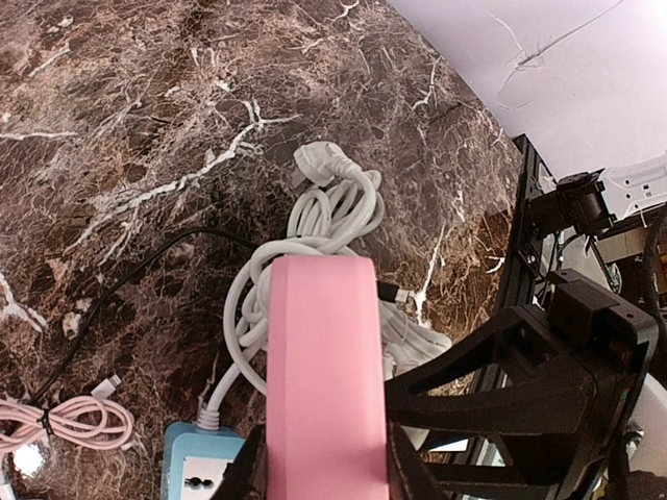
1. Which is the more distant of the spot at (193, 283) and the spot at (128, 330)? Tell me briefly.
The spot at (193, 283), it's more distant.
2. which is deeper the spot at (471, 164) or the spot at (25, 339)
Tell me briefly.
Farther: the spot at (471, 164)
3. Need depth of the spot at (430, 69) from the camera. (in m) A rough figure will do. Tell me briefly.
Roughly 0.48 metres from the viewpoint.
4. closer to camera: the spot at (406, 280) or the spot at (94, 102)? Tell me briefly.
The spot at (94, 102) is in front.
